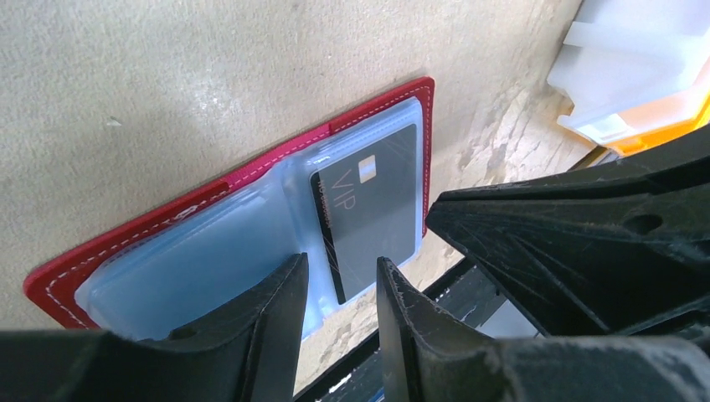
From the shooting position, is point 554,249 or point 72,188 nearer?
point 72,188

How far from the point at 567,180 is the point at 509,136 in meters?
0.129

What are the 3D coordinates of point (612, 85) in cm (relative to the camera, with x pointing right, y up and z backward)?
(15.9, 7.5, -22.5)

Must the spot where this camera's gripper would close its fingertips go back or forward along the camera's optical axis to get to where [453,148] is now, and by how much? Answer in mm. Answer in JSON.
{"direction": "forward", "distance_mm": 64}

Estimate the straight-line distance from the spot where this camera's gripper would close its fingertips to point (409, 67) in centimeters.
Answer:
8.9

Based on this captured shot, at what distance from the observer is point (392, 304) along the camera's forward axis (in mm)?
94

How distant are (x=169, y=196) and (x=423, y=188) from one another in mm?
128

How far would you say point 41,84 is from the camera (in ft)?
0.258

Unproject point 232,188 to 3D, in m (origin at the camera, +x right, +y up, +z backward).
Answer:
(-0.042, 0.005, -0.119)

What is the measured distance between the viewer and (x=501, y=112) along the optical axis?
0.769 feet

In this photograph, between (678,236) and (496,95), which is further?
(496,95)

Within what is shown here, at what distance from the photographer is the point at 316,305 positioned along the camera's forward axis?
0.173 meters

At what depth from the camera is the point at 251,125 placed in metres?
0.117

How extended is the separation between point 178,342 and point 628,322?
0.140m

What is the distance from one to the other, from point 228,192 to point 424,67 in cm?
10.2

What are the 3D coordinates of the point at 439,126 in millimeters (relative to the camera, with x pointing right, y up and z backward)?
(42, 42, -191)

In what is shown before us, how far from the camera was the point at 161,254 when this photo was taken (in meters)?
0.106

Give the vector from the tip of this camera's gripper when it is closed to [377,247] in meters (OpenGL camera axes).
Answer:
(0.016, 0.002, -0.033)

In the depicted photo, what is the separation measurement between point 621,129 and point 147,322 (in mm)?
348

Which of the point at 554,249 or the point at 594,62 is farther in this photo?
the point at 594,62

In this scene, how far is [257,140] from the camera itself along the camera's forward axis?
0.121m

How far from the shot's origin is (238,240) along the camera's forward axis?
12.3 cm

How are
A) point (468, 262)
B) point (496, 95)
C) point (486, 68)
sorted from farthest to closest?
point (468, 262), point (496, 95), point (486, 68)

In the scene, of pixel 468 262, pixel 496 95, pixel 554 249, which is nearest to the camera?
pixel 554 249

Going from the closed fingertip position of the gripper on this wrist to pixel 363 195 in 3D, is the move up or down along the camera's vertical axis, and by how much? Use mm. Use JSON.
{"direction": "up", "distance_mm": 28}

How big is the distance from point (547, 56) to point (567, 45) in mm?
19

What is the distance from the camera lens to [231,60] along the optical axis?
10.4 cm
